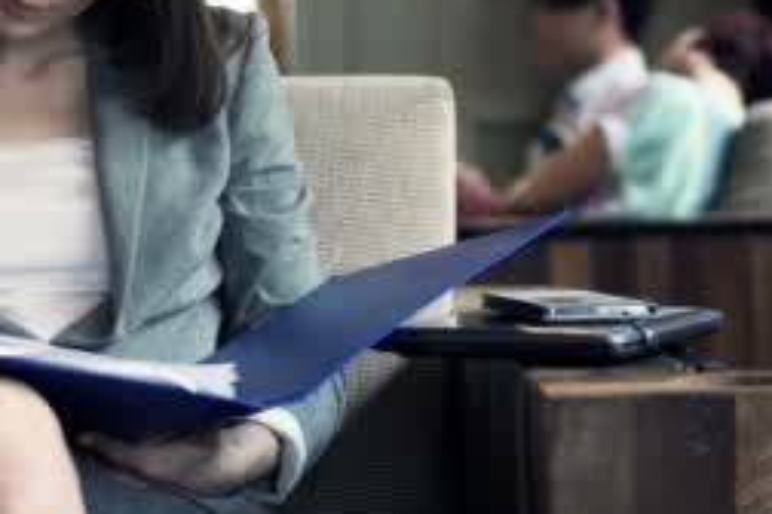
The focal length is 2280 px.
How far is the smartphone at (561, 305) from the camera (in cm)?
177.4
